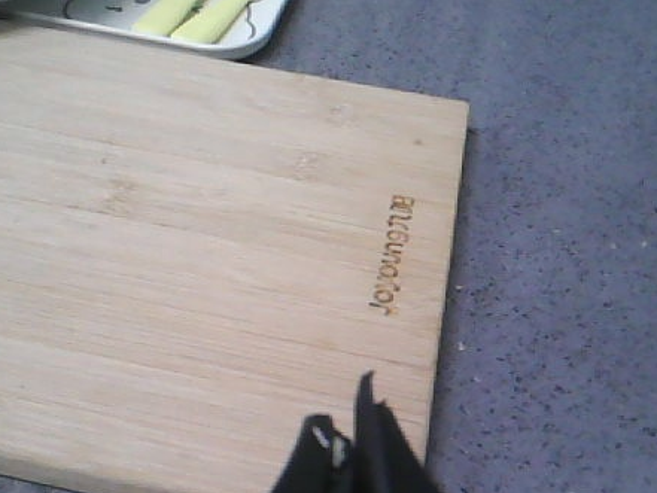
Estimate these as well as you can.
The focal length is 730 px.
When the surface at x=198, y=239 and the surface at x=157, y=450 are compared by distance to the camera, the closer is the surface at x=157, y=450.
Judging by eye, the surface at x=6, y=295 is 0.272m from the camera.
The estimated depth of the surface at x=152, y=155 from the camera is 0.335m.
Seen from the camera, the surface at x=541, y=109 lies at a depth of 0.418m.
From the camera's viewpoint, the farther of the surface at x=215, y=297 and the surface at x=255, y=475 is the surface at x=215, y=297.
